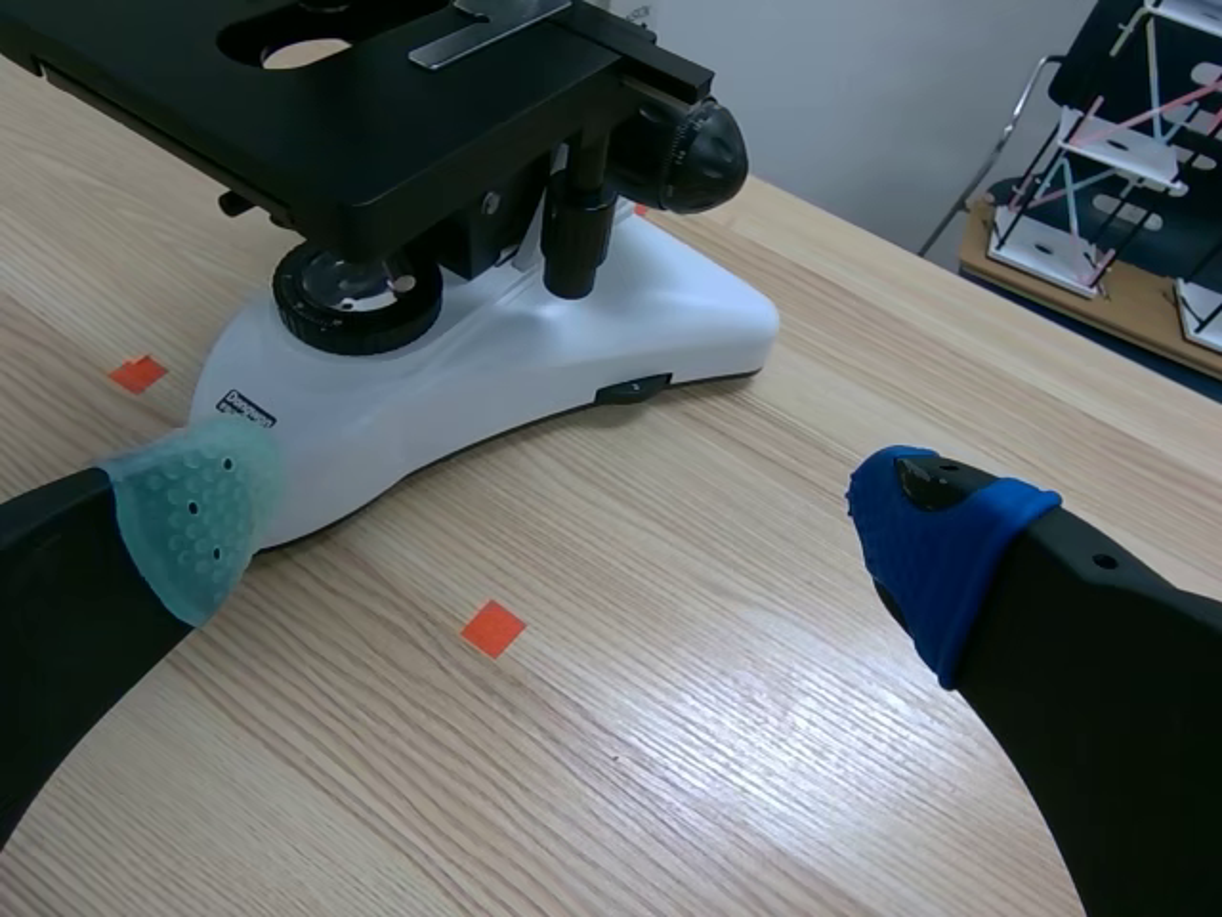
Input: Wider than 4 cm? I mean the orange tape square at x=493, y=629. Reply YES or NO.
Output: NO.
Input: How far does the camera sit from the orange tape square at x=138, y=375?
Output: About 35.2 cm.
